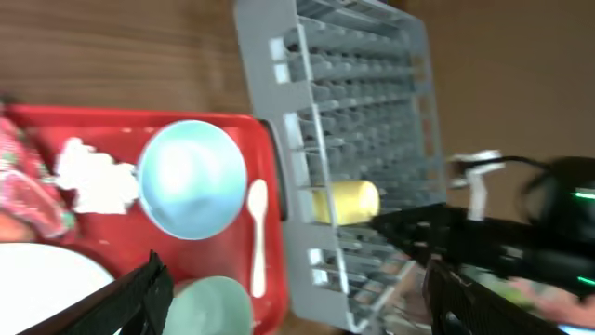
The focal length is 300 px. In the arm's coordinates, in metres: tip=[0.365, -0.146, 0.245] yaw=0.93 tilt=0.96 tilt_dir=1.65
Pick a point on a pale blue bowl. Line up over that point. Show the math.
Pale blue bowl: at (192, 177)
Spot straight below the gripper: (88, 226)
Error right in the picture ~ 0.098 m
Error up in the picture ~ 0.051 m
Picture right, in the arm's axes = (cos(yaw), sin(yaw)) = (cos(0.93), sin(0.93)) = (0.598, 0.802)
Picture up, in the arm's axes = (-sin(yaw), cos(yaw)) = (-0.802, 0.598)
Move = error right * picture right + error up * picture up = 0.098 * (0.598, 0.802) + 0.051 * (-0.802, 0.598) = (0.018, 0.109) m
Goal = tip + move = (0.365, -0.146) + (0.018, 0.109) = (0.383, -0.037) m
Length of the move = sqrt(0.018**2 + 0.109**2) = 0.110 m
Lined up before the move (within 0.02 m)? 0.110 >= 0.02, so no
